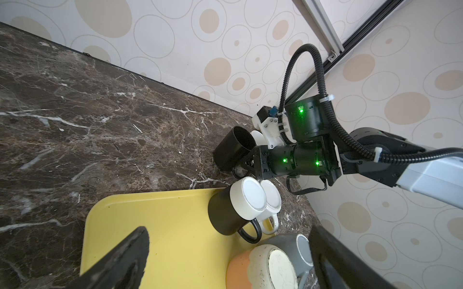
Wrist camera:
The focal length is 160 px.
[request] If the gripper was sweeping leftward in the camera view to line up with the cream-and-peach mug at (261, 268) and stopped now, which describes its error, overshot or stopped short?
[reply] Overshot.
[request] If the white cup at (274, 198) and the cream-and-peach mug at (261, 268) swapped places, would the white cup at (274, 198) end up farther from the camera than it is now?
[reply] No.
